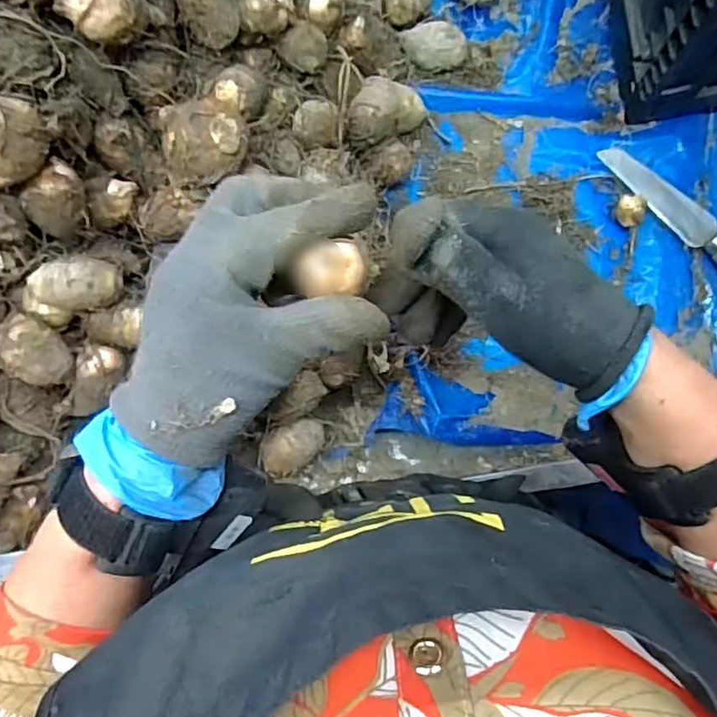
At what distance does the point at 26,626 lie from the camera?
0.849 feet

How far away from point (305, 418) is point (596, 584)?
0.861 ft

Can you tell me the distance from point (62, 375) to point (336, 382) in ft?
0.594

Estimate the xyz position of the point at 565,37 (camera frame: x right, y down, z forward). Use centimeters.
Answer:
(17.2, -26.6, 50.4)

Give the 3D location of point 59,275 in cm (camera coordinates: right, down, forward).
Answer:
(-18.4, -5.1, 37.9)

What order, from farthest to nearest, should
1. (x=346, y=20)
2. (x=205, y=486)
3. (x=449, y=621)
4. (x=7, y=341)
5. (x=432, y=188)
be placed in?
(x=432, y=188) > (x=346, y=20) > (x=7, y=341) > (x=205, y=486) > (x=449, y=621)

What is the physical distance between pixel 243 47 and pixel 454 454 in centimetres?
32.6

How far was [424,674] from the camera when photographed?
185 mm

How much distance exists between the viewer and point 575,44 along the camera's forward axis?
0.503m

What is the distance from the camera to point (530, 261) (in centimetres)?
25.7

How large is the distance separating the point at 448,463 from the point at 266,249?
27.6 cm

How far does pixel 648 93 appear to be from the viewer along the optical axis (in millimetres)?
455

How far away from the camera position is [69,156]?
0.372 meters

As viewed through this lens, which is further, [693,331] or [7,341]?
[693,331]

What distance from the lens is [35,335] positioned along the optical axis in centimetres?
38.5

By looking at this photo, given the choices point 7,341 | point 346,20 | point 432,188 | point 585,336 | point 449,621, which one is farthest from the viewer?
point 432,188

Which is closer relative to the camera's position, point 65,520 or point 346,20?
point 65,520

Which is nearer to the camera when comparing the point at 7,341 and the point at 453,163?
the point at 7,341

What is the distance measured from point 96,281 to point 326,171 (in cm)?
16.8

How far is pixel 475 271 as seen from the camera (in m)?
0.248

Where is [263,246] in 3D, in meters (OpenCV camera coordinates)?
(-0.039, -0.046, 0.249)

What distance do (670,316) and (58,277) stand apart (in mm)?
456

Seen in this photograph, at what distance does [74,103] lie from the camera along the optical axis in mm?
363
